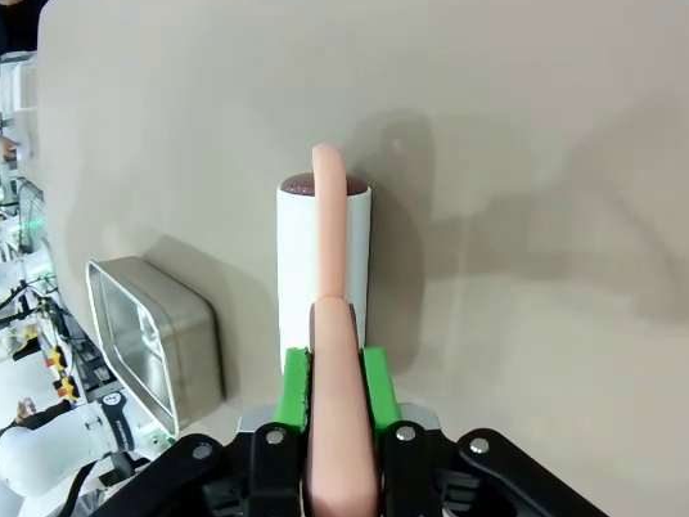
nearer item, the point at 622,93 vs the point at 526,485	the point at 526,485
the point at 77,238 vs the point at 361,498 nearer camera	the point at 361,498
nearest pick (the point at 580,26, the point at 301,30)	the point at 580,26
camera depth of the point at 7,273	153.0 cm
